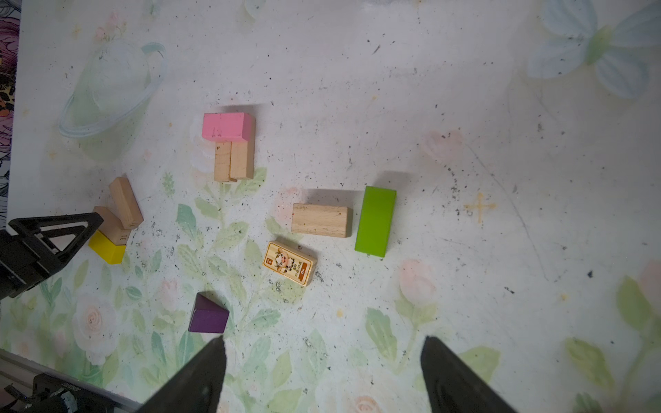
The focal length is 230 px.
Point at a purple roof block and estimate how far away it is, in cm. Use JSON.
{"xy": [208, 314], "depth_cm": 28.9}
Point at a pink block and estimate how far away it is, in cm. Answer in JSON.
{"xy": [229, 125], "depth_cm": 27.5}
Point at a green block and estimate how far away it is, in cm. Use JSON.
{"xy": [375, 221], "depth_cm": 21.9}
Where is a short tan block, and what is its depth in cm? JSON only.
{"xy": [320, 220], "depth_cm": 23.6}
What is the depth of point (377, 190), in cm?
22.0
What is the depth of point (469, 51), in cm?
22.6
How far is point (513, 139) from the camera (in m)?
0.21
